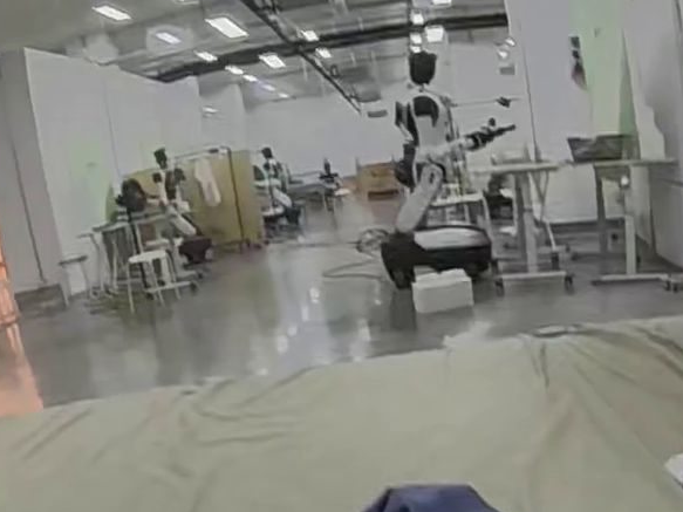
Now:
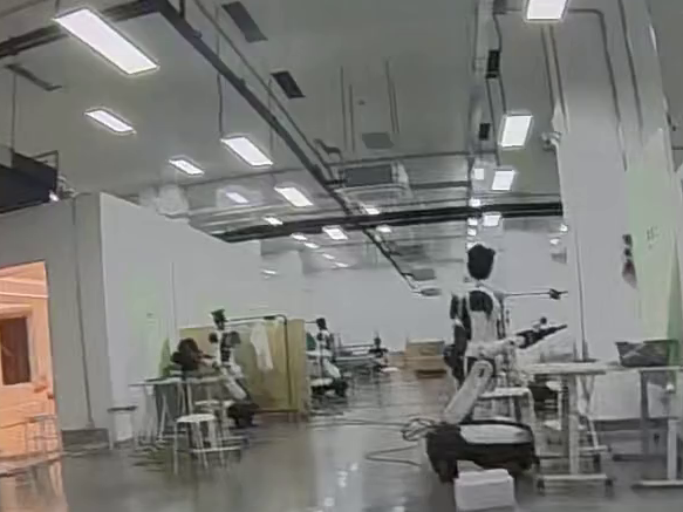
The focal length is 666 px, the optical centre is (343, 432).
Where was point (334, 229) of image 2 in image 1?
[272, 57]
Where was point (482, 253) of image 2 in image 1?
[423, 59]
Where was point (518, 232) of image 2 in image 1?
[463, 45]
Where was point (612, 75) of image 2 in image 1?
out of view
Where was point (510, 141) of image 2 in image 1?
out of view
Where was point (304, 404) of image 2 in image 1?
[256, 234]
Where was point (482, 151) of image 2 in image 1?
out of view
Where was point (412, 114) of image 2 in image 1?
out of view
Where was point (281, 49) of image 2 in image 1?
out of view
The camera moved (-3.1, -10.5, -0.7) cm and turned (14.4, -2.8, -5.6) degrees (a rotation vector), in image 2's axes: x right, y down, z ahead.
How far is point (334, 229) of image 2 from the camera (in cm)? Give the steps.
In image 1: (272, 57)
Lens distortion: too large to triangulate
Depth ~ 729.4 cm
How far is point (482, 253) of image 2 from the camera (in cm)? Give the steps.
In image 1: (423, 59)
Lens distortion: too large to triangulate
Depth ~ 429.7 cm
